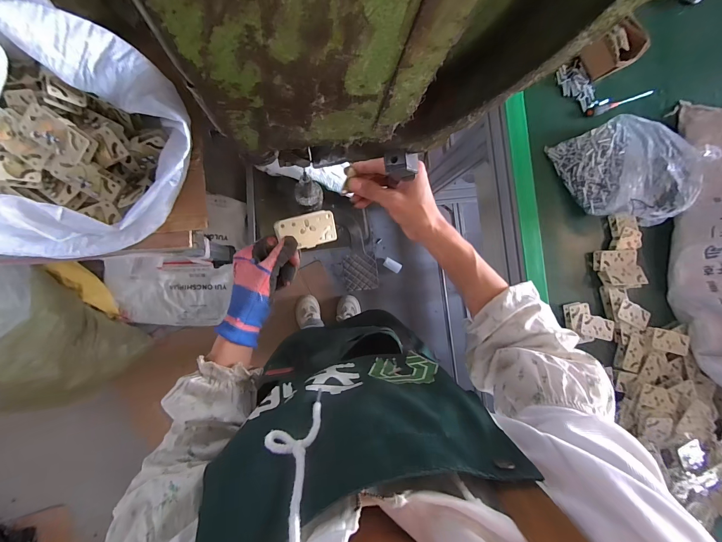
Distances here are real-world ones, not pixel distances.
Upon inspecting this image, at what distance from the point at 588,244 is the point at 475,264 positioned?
47.5 centimetres

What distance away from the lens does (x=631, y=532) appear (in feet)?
0.548

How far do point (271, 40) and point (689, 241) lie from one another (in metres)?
0.899

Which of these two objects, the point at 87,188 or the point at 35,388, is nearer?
the point at 87,188

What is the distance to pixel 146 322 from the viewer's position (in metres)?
1.313

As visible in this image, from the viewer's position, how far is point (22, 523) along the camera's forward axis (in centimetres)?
137.3

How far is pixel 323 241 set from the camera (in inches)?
17.35

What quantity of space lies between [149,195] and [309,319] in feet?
3.129

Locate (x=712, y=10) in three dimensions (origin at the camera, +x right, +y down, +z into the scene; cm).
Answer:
(120.0, -89.0, 107.3)

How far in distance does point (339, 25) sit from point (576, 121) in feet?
2.539

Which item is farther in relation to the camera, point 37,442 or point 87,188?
point 37,442

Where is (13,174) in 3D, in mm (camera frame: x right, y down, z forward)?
(-473, -131, 428)

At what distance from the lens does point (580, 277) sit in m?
0.676

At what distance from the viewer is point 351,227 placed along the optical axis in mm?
1237

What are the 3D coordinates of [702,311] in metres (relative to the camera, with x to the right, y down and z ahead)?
(0.708, 0.084, 0.651)

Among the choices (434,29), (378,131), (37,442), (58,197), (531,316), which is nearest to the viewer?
(434,29)

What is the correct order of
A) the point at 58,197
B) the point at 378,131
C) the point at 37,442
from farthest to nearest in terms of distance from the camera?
the point at 37,442, the point at 58,197, the point at 378,131

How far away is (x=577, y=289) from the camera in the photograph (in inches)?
26.46

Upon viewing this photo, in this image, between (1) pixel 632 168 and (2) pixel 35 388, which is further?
(2) pixel 35 388

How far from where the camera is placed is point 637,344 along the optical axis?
65.1 centimetres

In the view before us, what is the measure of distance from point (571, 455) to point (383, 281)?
125.5 centimetres

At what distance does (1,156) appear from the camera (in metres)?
0.429

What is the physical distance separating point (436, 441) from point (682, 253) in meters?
0.775
